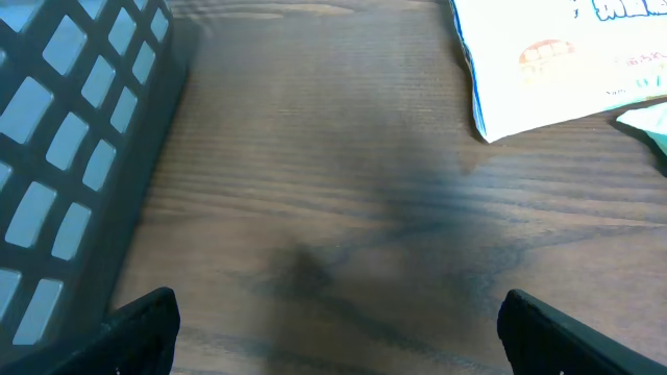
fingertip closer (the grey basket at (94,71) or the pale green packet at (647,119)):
the grey basket
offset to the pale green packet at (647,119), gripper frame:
right: 17.3 cm, up: 2.5 cm, forward: 11.3 cm
